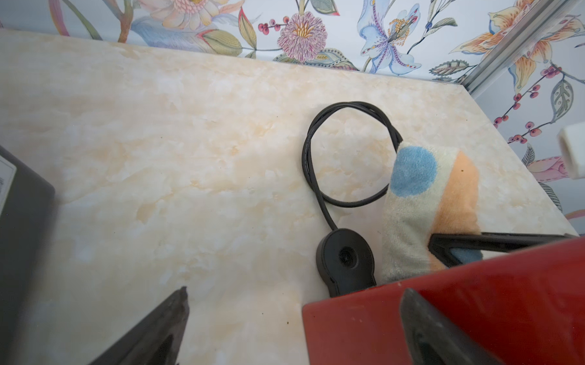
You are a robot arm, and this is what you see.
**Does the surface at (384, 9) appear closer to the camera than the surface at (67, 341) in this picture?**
Nope.

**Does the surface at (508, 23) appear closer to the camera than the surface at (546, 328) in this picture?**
Nope.

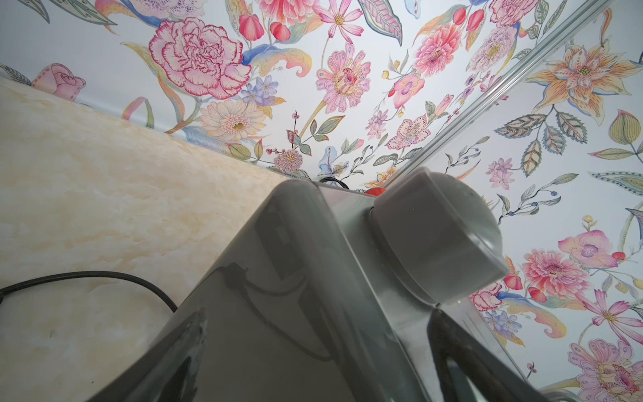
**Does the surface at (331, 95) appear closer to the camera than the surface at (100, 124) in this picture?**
Nope.

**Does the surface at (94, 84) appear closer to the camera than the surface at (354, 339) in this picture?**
Nope.

